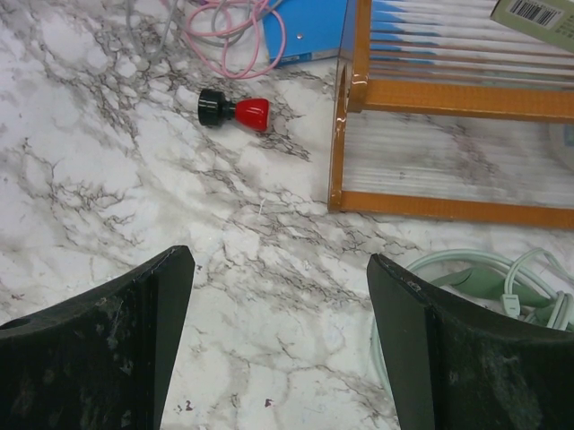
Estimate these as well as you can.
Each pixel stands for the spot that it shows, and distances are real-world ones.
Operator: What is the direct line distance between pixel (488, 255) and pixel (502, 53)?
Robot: 9.8 inches.
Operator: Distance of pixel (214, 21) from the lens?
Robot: 17.5 inches.
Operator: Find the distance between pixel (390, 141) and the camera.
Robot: 15.8 inches.
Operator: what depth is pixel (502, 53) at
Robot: 16.5 inches.
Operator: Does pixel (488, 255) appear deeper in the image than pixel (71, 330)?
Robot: Yes.
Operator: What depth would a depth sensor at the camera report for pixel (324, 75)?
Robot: 16.7 inches.
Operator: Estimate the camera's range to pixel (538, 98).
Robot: 9.3 inches.
